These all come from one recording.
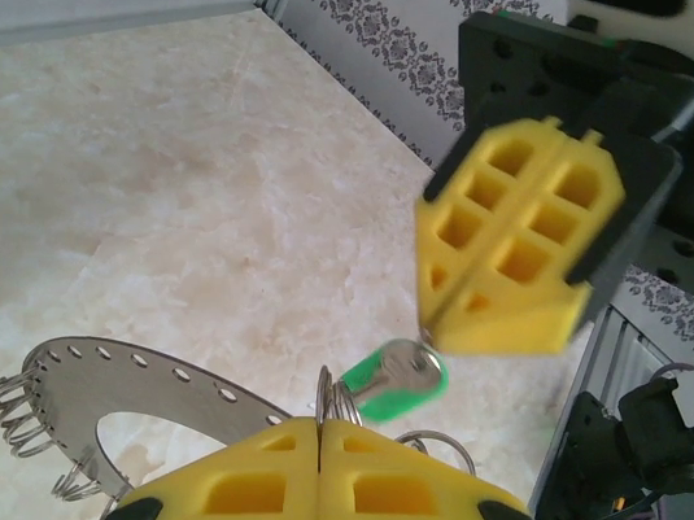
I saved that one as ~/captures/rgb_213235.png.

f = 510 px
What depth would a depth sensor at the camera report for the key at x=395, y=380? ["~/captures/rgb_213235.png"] Maybe 6 inches.
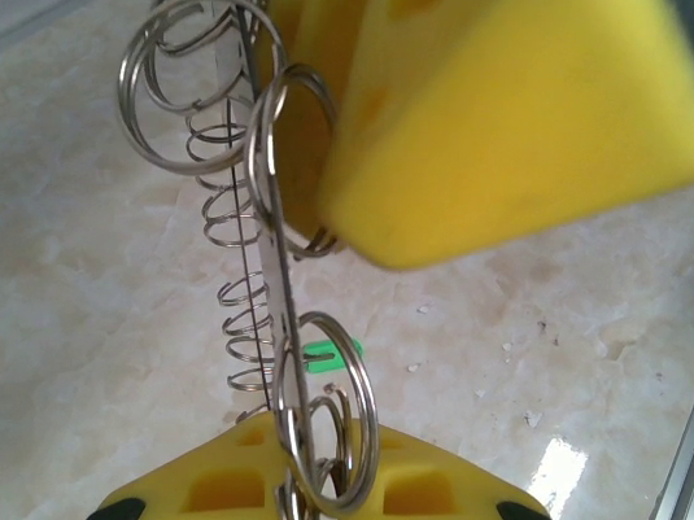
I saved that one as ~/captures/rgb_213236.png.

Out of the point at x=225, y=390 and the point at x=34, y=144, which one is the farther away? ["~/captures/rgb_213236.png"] It would be the point at x=34, y=144.
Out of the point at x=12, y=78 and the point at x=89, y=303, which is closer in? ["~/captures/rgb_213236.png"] The point at x=89, y=303 is closer.
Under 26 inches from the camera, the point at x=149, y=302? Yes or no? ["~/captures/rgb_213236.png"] Yes
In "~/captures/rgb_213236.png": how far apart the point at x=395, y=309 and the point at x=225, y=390 6 inches
